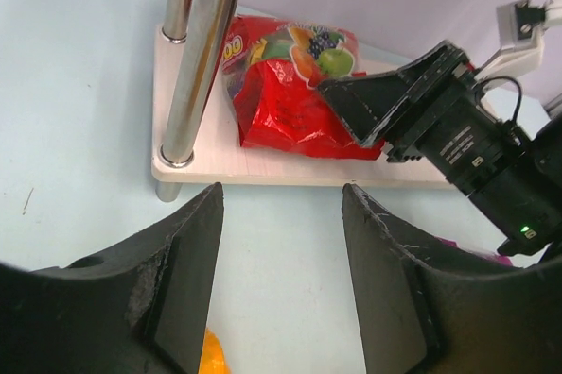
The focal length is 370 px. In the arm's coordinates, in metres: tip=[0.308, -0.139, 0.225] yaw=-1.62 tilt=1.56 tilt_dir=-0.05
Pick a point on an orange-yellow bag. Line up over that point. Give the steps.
Orange-yellow bag: at (212, 355)
Where the gripper would land: (191, 318)
Offset right in the image ~ 0.009 m
Offset up in the image ~ -0.037 m
Image right, in the arm's axes = (cos(yaw), sin(yaw)) = (cos(-1.62), sin(-1.62)) = (-0.049, -0.999)
Image up, in the arm's axes = (-sin(yaw), cos(yaw)) = (0.999, -0.049)
Move = offset right * image right + offset up * image up = 0.009 * (-0.049, -0.999) + (-0.037) * (0.999, -0.049) = (-0.037, -0.007) m
New position = tip + move = (0.308, -0.139) + (-0.037, -0.007) = (0.271, -0.146) m
Length of the move = sqrt((-0.037)**2 + (-0.007)**2) = 0.038 m
Already lined up (within 0.02 m)? 0.038 >= 0.02, so no
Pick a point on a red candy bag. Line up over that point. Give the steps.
Red candy bag: at (275, 59)
Where the gripper would land: (191, 318)
Offset right in the image ~ 0.024 m
Offset up in the image ~ 0.191 m
Image right, in the arm's axes = (cos(yaw), sin(yaw)) = (cos(-1.62), sin(-1.62)) = (-0.049, -0.999)
Image up, in the arm's axes = (-sin(yaw), cos(yaw)) = (0.999, -0.049)
Move = offset right * image right + offset up * image up = 0.024 * (-0.049, -0.999) + 0.191 * (0.999, -0.049) = (0.190, -0.033) m
New position = tip + move = (0.308, -0.139) + (0.190, -0.033) = (0.498, -0.172) m
Length of the move = sqrt(0.190**2 + (-0.033)**2) = 0.193 m
Already lined up (within 0.02 m)? 0.193 >= 0.02, so no
